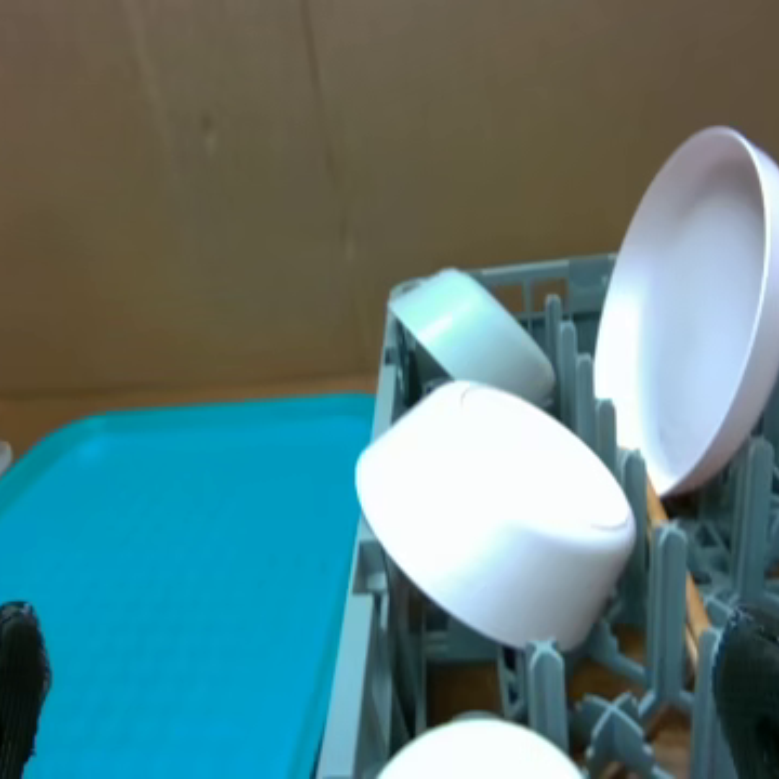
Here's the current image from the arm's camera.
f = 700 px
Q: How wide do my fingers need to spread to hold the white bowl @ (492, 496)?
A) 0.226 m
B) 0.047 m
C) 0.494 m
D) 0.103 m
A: D
